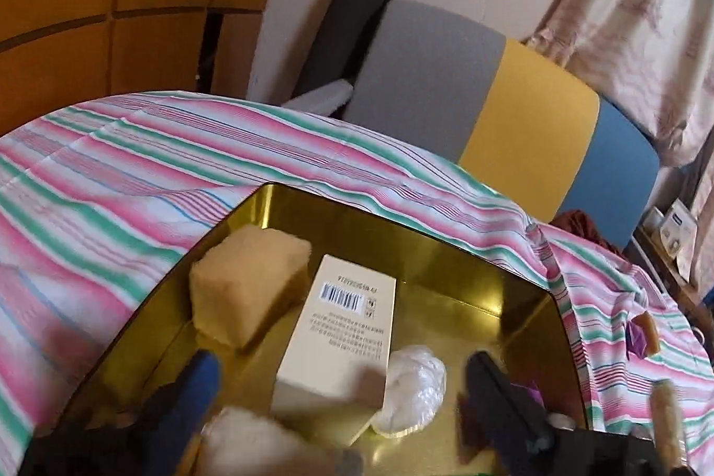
What gripper opening do I need for the yellow sponge-like block near x=251, y=276?
5.8 cm
Based on this photo, what's the distance between the gold tin tray near x=457, y=305 and the yellow sponge-like block near x=251, y=276?
19.0 cm
